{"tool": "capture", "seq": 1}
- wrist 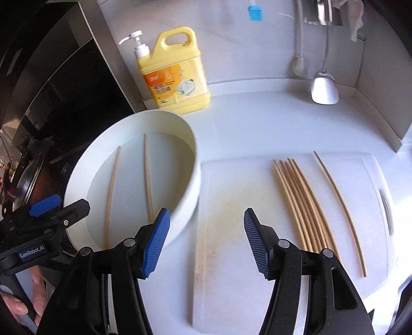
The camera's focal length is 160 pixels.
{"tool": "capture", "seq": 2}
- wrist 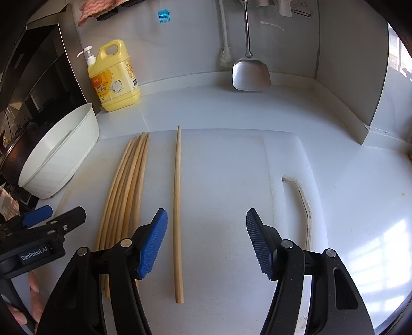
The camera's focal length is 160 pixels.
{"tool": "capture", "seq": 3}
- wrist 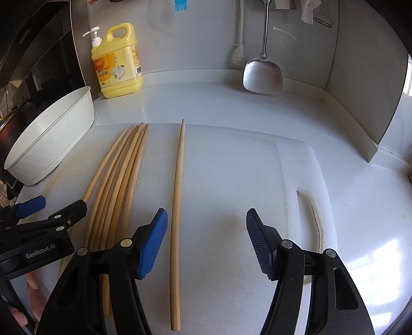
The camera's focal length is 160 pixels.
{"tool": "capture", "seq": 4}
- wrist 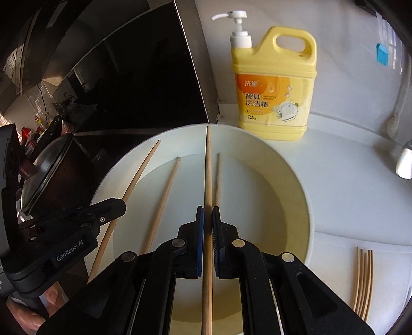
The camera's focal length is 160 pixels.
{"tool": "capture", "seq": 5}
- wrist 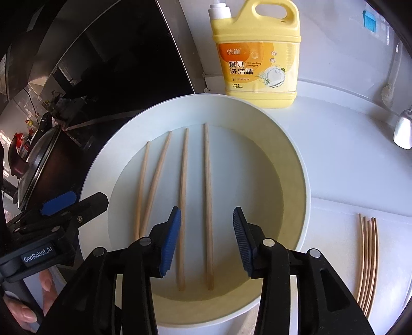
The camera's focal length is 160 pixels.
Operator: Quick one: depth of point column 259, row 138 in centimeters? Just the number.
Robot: 20.3
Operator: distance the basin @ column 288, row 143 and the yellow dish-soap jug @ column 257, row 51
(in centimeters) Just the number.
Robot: 15.5
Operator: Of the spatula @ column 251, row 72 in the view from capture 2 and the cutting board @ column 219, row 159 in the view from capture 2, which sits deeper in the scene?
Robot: spatula
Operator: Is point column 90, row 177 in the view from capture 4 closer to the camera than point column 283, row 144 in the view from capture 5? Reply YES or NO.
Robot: NO
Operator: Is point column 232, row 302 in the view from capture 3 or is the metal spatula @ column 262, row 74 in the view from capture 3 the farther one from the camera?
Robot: metal spatula @ column 262, row 74 in the view from capture 3
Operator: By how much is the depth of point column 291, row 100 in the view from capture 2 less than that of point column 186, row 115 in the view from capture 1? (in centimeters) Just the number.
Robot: 7.3
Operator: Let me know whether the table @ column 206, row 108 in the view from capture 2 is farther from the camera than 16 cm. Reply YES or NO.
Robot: YES
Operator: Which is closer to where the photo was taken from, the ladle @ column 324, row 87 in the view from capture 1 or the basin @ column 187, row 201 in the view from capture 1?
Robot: basin
